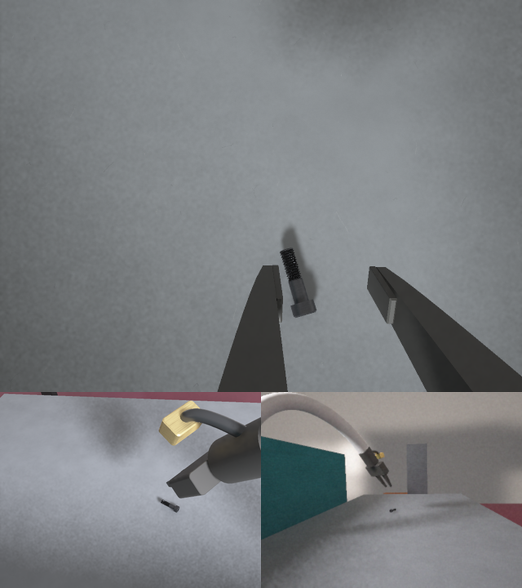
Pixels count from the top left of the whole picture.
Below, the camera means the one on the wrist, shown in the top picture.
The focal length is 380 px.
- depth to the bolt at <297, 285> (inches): 9.6
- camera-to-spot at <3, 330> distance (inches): 9.0
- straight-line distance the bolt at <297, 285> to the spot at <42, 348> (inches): 6.2
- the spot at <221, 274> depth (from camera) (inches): 10.0
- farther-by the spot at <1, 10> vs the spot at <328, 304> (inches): 2.1
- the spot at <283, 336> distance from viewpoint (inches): 9.6
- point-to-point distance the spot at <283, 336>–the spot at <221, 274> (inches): 2.2
